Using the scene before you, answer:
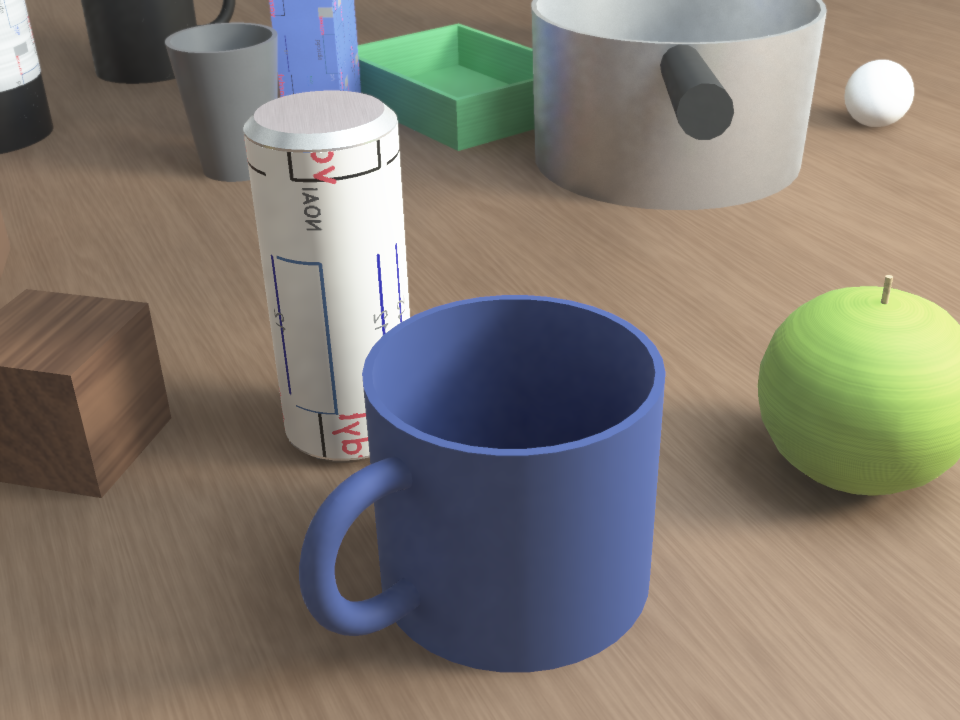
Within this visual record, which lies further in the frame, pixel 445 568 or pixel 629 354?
pixel 629 354

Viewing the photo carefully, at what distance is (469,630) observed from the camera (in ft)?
1.101

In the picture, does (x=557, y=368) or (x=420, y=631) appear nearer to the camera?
(x=420, y=631)

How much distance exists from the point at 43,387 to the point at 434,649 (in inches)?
6.71

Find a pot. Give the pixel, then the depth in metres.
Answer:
(630, 113), 0.609 metres

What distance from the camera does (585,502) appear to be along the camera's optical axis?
1.024ft

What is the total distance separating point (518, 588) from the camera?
0.323m

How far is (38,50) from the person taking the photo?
94.4cm

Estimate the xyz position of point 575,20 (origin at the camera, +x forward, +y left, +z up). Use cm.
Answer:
(71.8, -6.2, 21.9)

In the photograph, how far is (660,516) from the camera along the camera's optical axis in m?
0.403

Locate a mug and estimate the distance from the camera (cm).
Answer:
(502,517), 31.0 cm

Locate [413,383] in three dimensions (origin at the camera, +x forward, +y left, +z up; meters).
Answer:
(0.373, 0.022, -0.008)

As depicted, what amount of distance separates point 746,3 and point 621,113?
6.51 inches

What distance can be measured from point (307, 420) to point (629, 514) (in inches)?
5.81

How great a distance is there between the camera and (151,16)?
83.6 centimetres

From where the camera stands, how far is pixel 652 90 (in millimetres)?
598

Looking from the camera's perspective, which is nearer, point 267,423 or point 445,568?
point 445,568

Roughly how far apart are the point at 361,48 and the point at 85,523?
1.640ft

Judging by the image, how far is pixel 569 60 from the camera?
2.028 ft
